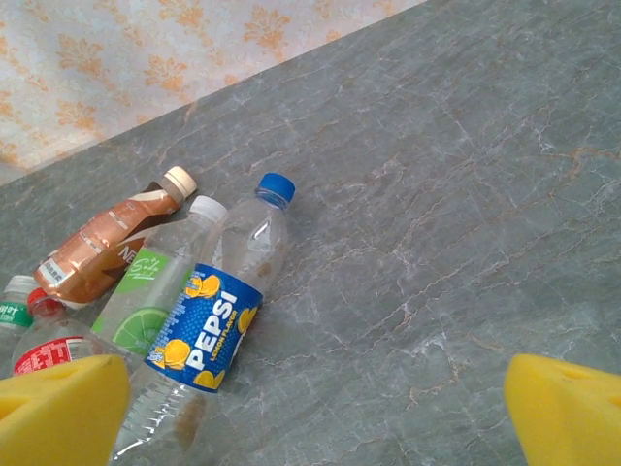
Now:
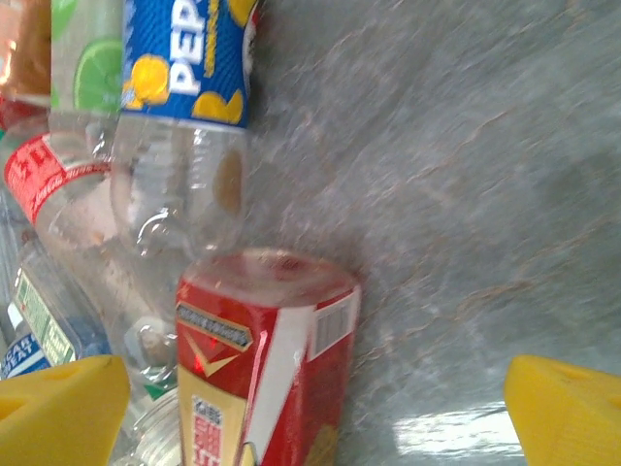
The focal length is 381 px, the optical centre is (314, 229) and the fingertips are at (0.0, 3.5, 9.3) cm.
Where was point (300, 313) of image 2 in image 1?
out of view
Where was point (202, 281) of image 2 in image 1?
out of view
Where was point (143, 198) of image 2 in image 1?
[132, 423]
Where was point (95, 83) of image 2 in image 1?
[135, 331]
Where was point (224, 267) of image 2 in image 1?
out of view
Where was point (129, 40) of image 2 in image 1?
[172, 325]
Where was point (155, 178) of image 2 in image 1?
[148, 409]
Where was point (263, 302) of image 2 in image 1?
out of view
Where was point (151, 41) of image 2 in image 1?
[186, 333]
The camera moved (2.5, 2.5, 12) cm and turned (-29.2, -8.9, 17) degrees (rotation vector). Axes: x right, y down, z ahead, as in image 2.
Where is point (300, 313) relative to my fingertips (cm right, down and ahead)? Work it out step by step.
Same point in image 1: out of view, so can't triangulate
Depth by eye ≈ 13.0 cm
Right of the camera = (x - centre x) * depth / focal length = (300 - 314) * 13.0 / 381 = -0.5 cm
Down from the camera = (y - centre y) * depth / focal length = (313 - 229) * 13.0 / 381 = 2.9 cm
Offset = (right, down, depth) - fingertips = (-0.5, 2.9, 13.0) - (0.0, 3.5, 9.3) = (-0.5, -0.6, 3.7) cm
Between the fingers? no
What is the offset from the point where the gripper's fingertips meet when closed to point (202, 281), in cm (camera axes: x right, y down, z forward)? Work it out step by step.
Same point in image 1: out of view, so can't triangulate
Depth by eye ≈ 14.1 cm
Right of the camera = (x - centre x) * depth / focal length = (202 - 314) * 14.1 / 381 = -4.1 cm
Down from the camera = (y - centre y) * depth / focal length = (281 - 229) * 14.1 / 381 = 1.9 cm
Offset = (right, down, depth) - fingertips = (-4.1, 1.9, 14.1) - (0.0, 3.5, 9.3) = (-4.1, -1.6, 4.8) cm
Between the fingers? no
